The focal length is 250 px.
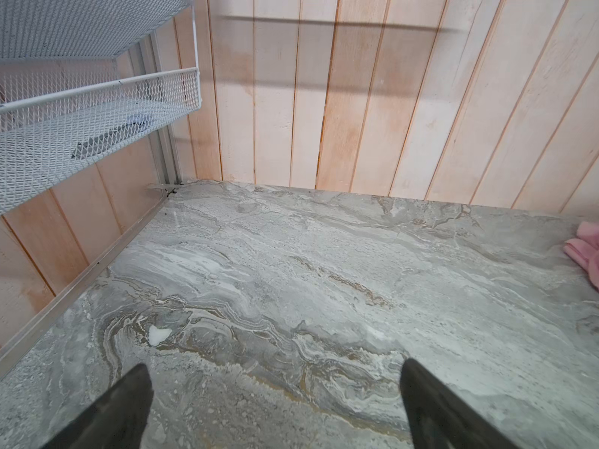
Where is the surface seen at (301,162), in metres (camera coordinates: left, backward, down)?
(-0.001, -0.462, -0.104)

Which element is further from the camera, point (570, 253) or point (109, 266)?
point (570, 253)

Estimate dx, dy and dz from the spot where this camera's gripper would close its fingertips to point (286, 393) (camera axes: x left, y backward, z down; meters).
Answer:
(0.001, -0.100, 0.070)

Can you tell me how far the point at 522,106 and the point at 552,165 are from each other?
0.11 m

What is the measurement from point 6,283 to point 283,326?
27.5 cm

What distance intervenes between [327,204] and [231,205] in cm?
15.6

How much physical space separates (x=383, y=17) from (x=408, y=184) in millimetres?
240

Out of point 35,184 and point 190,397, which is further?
point 190,397

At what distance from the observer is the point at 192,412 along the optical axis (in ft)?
0.57

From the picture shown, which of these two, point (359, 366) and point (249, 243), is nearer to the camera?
point (359, 366)

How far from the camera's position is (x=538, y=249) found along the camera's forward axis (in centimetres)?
37.0

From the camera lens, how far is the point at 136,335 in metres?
0.21

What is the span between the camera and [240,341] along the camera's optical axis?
0.22m

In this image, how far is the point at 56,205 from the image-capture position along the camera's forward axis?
26.1 centimetres

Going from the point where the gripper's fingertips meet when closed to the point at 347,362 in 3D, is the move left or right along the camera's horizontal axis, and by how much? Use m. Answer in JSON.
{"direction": "right", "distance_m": 0.049}

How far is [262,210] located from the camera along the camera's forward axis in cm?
38.8

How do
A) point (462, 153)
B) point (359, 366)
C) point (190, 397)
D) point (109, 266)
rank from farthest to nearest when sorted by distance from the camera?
point (462, 153)
point (109, 266)
point (359, 366)
point (190, 397)

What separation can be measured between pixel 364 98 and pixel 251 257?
0.29m

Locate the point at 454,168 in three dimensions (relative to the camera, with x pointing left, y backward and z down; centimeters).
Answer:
(-25.8, -45.4, -8.7)

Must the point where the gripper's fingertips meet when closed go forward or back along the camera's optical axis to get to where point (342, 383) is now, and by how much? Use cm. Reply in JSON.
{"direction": "forward", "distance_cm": 11.1}

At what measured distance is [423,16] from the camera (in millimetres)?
360

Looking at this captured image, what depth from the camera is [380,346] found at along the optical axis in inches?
9.12

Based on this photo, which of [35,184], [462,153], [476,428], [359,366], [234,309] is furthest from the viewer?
[462,153]

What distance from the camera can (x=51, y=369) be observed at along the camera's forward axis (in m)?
0.18

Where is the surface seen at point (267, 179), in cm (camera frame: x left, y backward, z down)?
(6.5, -47.9, -8.0)

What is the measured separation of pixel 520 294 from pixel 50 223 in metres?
0.53

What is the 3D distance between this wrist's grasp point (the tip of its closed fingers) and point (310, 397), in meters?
0.12
